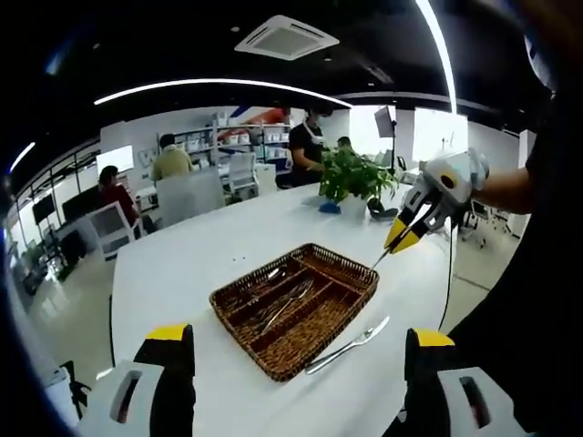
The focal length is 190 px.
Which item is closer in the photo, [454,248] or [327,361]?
[327,361]

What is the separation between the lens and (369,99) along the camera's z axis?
4.179 meters

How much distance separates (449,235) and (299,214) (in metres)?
0.745

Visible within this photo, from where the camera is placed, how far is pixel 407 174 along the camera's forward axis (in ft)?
9.018

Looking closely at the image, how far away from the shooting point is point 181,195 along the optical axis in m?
1.017

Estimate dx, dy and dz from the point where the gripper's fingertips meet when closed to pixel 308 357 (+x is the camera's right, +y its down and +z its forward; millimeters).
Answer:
(12, 162, 165)

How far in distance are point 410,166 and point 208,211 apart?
4.940 meters

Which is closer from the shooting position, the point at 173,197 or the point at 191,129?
the point at 173,197

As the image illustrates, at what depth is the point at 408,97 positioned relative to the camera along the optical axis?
3.412 m

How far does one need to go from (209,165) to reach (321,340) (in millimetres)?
5096

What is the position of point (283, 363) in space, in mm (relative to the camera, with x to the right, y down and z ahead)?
(-36, 238, 302)

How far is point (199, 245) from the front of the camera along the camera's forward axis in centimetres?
70.3

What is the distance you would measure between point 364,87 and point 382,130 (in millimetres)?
2948

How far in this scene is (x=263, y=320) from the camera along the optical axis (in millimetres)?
394

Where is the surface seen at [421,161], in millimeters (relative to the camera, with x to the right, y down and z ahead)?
(2493, -1572, 3273)

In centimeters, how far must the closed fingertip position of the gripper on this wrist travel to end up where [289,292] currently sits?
35.9

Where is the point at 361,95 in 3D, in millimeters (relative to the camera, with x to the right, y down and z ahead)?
(1489, -3607, 3778)

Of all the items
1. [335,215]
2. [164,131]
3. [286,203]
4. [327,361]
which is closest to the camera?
[327,361]

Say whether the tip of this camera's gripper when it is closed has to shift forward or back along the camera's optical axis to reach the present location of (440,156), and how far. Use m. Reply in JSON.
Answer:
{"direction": "forward", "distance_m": 0.067}

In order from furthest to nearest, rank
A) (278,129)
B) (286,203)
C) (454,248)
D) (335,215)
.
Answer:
(278,129) → (286,203) → (335,215) → (454,248)

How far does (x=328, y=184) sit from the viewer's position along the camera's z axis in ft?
2.781

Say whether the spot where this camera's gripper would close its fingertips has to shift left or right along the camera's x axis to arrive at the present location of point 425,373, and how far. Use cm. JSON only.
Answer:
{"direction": "right", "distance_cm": 5.8}

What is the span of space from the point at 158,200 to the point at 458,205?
134.7 centimetres

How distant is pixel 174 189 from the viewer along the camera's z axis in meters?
0.990

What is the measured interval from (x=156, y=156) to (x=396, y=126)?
6239mm

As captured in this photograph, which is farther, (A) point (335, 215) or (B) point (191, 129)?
(B) point (191, 129)

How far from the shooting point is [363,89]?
3.545 metres
